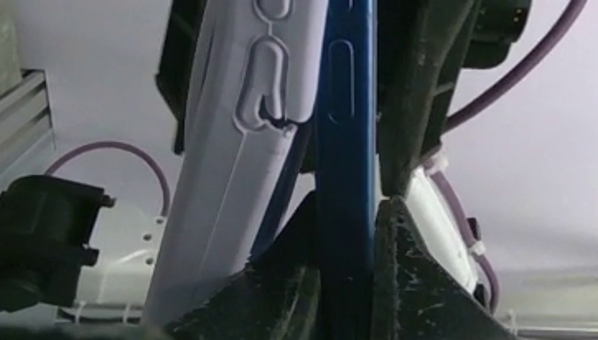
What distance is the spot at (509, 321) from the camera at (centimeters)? 86.7 cm.
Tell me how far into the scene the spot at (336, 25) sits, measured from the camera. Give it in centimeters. 9.8 cm.
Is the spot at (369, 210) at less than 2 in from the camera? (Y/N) N.
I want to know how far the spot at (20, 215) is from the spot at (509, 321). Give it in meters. 0.590 m.
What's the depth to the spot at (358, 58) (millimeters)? 100 mm.
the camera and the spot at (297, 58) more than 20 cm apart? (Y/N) N.
